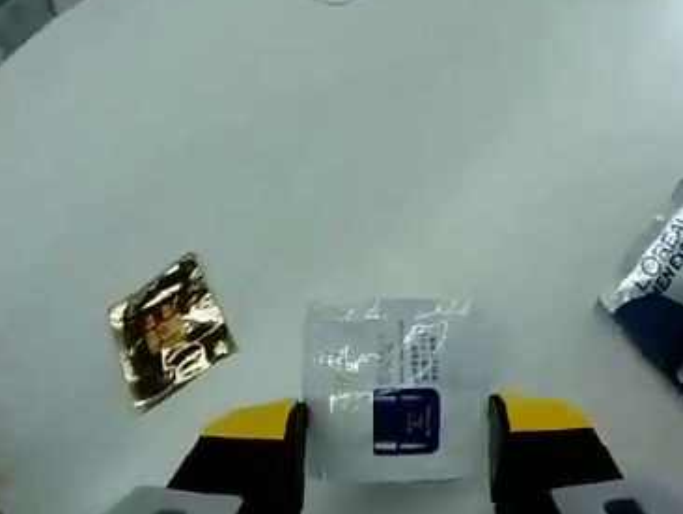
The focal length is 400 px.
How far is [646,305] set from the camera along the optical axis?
149mm

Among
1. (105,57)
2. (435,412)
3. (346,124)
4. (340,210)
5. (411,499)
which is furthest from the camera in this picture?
(105,57)

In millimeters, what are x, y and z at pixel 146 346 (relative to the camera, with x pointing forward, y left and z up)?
(188, 103, -49)

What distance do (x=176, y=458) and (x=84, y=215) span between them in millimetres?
181

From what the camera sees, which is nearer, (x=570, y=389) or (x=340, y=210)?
(x=570, y=389)

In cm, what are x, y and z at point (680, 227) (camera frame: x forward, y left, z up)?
(16.3, -19.1, 1.2)

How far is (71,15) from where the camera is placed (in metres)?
0.514

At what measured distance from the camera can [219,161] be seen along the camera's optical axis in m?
0.239

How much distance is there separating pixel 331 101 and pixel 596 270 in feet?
0.632

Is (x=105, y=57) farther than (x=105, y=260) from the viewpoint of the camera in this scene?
Yes

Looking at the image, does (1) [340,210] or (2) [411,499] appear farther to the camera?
(1) [340,210]

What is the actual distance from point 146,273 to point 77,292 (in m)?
0.059

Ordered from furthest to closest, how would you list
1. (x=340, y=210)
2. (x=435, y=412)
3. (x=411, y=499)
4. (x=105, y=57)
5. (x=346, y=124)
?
(x=105, y=57) > (x=346, y=124) > (x=340, y=210) > (x=411, y=499) > (x=435, y=412)

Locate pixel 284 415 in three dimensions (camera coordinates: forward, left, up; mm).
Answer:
(102, 16, -43)

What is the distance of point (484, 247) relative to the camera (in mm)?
183

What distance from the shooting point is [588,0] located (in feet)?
0.931

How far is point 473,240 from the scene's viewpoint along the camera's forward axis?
18.6 centimetres

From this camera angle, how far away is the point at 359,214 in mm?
204

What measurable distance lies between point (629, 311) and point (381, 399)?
0.420ft

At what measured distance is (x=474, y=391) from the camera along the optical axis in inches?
4.67

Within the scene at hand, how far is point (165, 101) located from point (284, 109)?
11.6 centimetres

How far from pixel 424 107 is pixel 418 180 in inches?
2.35

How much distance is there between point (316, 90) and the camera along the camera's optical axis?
25.7 cm
